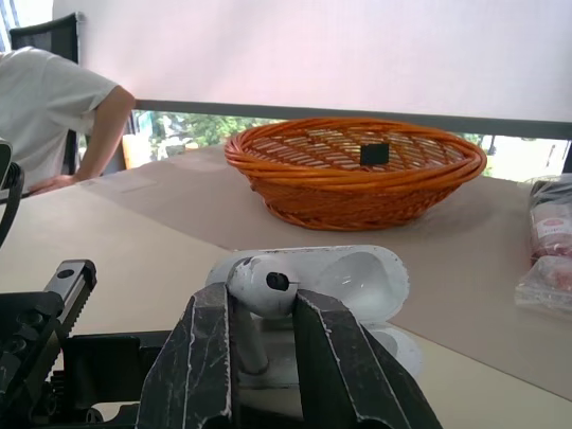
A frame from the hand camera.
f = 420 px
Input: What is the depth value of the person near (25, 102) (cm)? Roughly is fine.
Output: Looks like 108 cm.
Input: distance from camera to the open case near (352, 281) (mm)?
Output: It's roughly 108 mm from the lens.
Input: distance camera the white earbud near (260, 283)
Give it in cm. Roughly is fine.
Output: I'd say 10 cm.
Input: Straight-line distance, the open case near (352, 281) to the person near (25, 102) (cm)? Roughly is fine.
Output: roughly 121 cm
